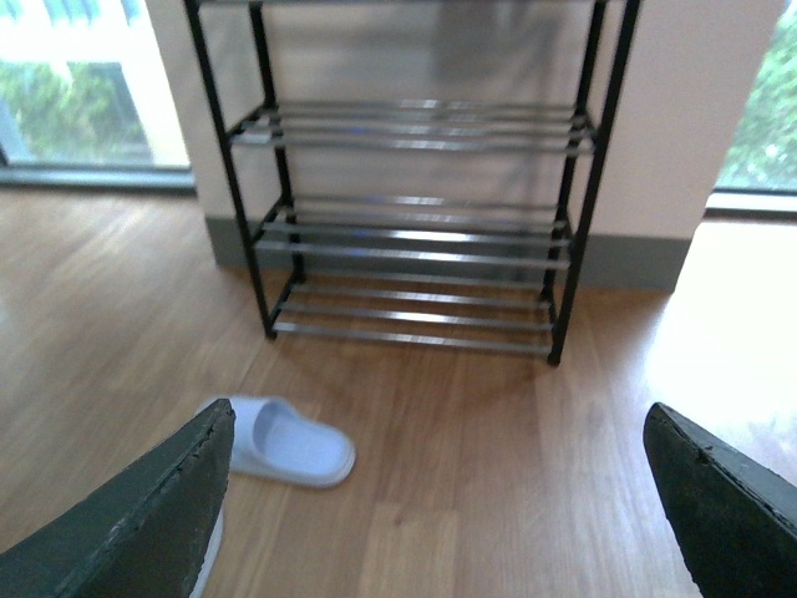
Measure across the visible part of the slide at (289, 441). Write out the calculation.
True size: about 9.7 cm
Edge pixels: (282, 482), (296, 409)
Size in the image = sqrt((296 - 282)^2 + (482 - 409)^2) = 74 px
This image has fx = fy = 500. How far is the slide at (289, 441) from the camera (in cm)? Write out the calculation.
Distance = focal length * true size / size in the image = 500 * 9.7 / 74 = 65.5 cm
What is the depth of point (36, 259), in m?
1.018
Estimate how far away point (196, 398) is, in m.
0.755
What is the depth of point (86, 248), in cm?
104.8
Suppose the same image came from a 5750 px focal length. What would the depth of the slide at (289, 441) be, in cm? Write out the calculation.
Distance = focal length * true size / size in the image = 5750 * 9.7 / 74 = 753.7 cm
